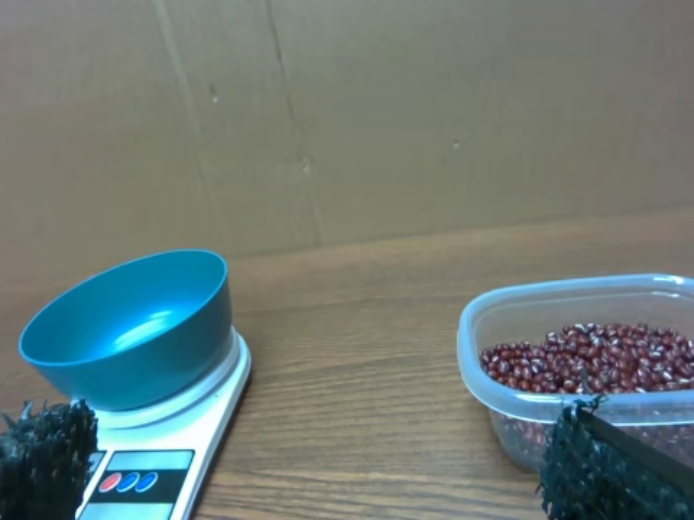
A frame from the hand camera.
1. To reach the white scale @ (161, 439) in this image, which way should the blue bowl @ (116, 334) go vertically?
Down.
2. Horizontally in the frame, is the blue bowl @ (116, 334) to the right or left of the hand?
Left.
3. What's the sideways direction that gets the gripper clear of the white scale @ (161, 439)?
Right.
